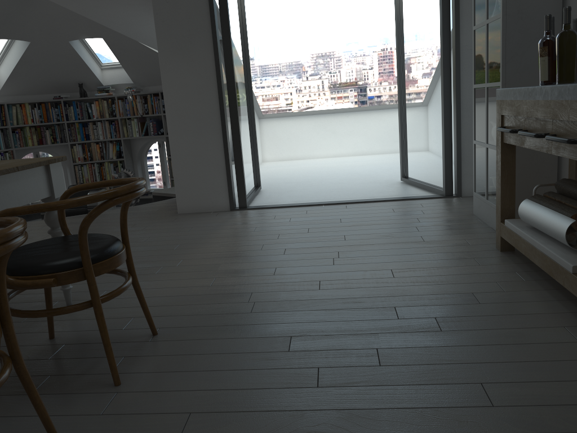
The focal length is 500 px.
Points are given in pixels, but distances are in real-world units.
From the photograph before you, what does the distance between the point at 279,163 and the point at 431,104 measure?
1511 centimetres

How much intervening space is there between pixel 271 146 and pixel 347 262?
5788mm

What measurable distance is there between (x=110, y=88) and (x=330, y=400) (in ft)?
28.2

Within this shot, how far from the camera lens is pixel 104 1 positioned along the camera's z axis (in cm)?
521

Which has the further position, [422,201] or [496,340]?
[422,201]

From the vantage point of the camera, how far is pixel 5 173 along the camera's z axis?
83.9 inches

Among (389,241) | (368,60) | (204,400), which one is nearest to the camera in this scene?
(204,400)

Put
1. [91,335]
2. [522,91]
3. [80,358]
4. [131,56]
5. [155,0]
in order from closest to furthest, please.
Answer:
1. [80,358]
2. [91,335]
3. [522,91]
4. [155,0]
5. [131,56]

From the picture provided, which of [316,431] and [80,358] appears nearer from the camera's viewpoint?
[316,431]

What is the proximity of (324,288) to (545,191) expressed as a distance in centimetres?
171

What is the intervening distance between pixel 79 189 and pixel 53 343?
0.71m

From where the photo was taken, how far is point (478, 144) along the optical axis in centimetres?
374

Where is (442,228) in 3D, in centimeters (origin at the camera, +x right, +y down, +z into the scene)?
(111, 20, 362)

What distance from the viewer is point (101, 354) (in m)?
2.11

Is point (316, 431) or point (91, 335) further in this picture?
point (91, 335)

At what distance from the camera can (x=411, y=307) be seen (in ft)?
7.63

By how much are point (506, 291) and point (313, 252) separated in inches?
49.1

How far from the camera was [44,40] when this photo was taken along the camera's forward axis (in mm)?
7887

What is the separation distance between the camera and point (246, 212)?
15.5 ft

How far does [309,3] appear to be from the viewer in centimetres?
2052

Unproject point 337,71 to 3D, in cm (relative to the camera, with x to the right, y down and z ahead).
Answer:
(205, -538, 2075)

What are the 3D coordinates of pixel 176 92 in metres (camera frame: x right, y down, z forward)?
(-1.05, -1.02, 4.67)

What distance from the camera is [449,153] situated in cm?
460
